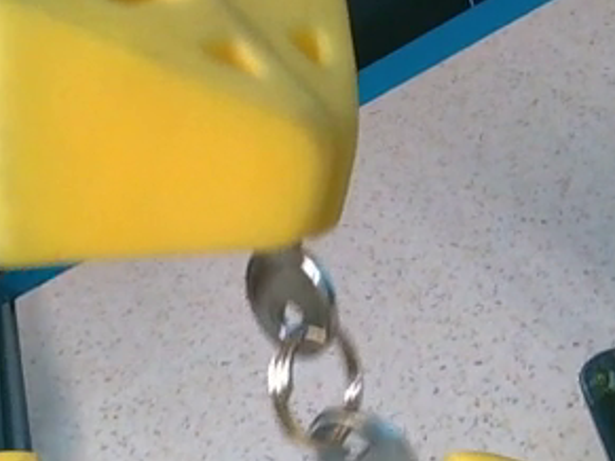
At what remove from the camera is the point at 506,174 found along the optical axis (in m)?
0.567

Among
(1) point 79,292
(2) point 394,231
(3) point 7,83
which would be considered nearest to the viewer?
(3) point 7,83

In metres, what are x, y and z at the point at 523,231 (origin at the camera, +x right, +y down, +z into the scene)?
(0.130, 0.000, 0.518)

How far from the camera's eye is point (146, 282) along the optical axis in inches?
24.42

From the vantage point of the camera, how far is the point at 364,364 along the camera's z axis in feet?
1.569

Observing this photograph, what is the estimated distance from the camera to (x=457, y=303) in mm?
490

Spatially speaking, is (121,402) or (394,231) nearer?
(121,402)

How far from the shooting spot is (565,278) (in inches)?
18.73

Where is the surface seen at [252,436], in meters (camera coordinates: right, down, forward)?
(-0.031, 0.114, 0.465)

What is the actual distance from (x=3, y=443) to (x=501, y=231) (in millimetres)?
348

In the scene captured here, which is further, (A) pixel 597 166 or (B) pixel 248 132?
(A) pixel 597 166

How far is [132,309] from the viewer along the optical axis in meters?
0.600

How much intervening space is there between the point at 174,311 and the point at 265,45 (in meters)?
0.508

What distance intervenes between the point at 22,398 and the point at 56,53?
0.537 m

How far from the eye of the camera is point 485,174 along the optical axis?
575 mm

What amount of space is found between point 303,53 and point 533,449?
34.7 cm

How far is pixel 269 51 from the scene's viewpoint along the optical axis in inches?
3.35
